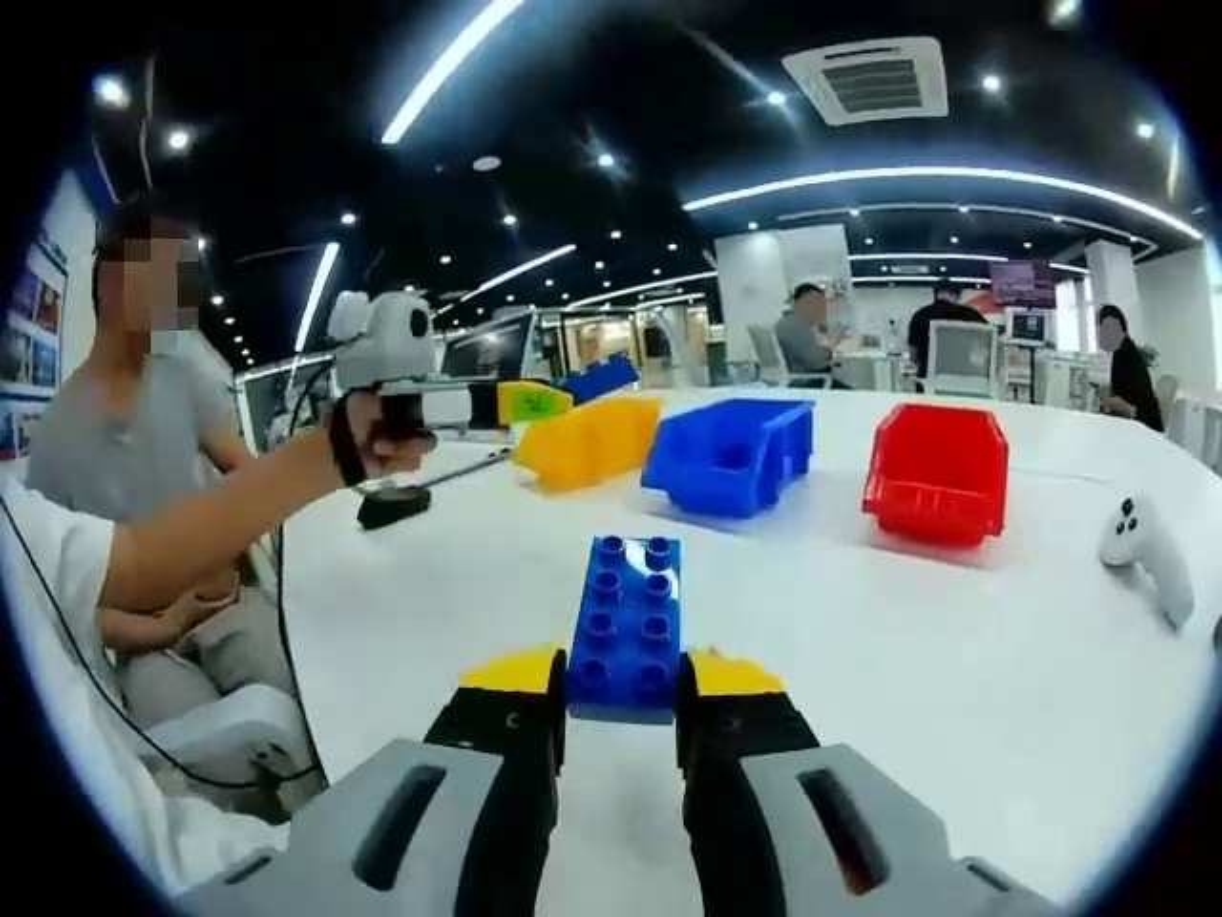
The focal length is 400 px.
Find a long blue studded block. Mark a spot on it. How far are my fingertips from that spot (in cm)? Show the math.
Where the fingertips would meet: at (653, 625), depth ≈ 12.8 cm
Long blue studded block: at (604, 377), depth ≈ 26.2 cm
Forward = object depth - fingertip depth = 26.2 - 12.8 = 13.4 cm
Right of the fingertips ≈ -2.2 cm
Down from the fingertips ≈ -11.1 cm
Straight-line distance = √(forward² + right² + down²) = √(13.4² + (-2.2)² + (-11.1)²) = 17.5 cm
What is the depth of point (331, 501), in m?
0.544
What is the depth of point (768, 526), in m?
0.310
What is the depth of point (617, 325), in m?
4.767
